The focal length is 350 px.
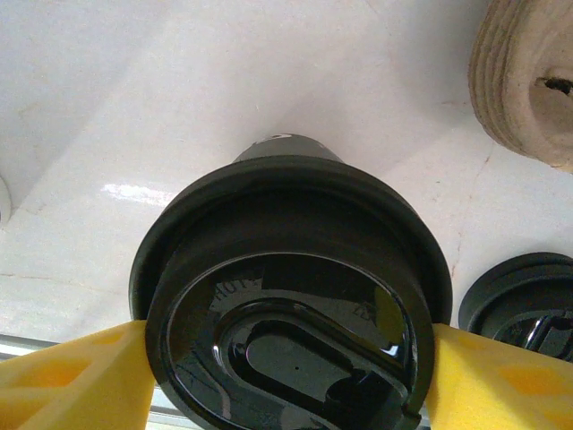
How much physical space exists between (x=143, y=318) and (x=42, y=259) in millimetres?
171

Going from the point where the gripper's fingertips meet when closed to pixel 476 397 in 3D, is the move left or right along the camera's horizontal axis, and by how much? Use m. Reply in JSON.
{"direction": "right", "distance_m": 0.035}

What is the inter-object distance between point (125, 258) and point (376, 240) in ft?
0.627

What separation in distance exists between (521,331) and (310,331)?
0.644 feet

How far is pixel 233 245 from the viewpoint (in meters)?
0.074

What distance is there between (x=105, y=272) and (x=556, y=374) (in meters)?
0.234

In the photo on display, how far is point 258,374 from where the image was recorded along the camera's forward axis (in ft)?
0.291

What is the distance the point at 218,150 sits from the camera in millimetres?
196

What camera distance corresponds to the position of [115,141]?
0.194 metres

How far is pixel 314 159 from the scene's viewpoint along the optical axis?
0.271ft

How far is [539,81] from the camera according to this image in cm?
15.8

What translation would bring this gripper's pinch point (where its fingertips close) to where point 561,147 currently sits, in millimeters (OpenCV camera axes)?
(101, -59, 35)

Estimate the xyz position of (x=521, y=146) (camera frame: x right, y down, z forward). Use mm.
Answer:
(90, -26, 132)

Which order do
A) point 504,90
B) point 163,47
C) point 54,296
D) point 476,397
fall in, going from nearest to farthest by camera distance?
point 476,397 → point 504,90 → point 163,47 → point 54,296

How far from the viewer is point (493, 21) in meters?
0.126

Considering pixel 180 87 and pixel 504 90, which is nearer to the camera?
pixel 504 90

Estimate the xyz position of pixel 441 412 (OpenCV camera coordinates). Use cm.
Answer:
(3.6, 4.5, 8.0)

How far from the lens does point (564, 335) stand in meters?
0.209

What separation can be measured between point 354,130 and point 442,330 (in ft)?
0.427

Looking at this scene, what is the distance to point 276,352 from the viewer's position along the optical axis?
0.084 m

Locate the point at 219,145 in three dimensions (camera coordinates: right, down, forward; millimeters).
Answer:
(-36, -38, 195)

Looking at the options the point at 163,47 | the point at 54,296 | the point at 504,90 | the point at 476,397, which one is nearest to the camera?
the point at 476,397

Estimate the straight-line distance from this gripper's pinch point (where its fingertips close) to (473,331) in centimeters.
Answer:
18.6

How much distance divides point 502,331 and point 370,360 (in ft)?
0.583

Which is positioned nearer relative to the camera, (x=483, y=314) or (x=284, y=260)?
(x=284, y=260)

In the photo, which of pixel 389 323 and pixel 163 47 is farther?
pixel 163 47

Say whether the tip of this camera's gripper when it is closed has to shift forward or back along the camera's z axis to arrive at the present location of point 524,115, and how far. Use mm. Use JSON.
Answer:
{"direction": "forward", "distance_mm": 29}
